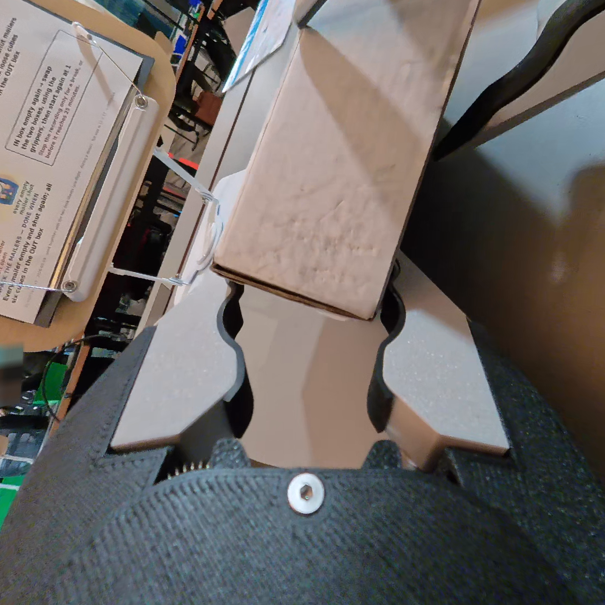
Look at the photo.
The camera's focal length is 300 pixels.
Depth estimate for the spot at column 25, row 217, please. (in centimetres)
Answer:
28.7
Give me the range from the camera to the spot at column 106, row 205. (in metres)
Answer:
0.290
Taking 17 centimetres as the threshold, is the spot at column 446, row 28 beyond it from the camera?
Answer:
nope
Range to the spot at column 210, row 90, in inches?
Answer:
157.9
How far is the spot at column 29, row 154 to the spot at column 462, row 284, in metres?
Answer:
0.382
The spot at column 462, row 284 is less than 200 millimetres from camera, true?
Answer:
yep
